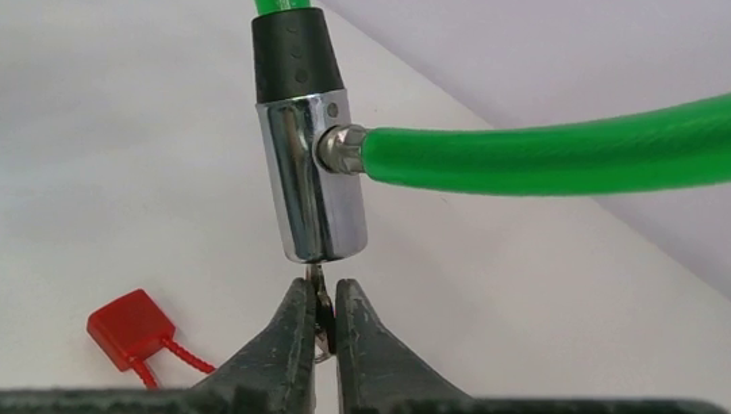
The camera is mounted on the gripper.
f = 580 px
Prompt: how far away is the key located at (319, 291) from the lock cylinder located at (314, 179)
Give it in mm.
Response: 25 mm

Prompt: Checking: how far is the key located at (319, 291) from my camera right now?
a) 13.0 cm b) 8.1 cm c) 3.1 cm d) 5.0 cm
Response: a)

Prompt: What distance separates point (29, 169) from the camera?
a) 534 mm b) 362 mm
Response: b)

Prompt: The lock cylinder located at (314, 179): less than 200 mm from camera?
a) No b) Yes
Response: b)

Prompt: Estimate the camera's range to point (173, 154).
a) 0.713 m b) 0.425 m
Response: b)

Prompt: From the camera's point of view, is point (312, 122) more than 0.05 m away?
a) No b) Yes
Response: b)

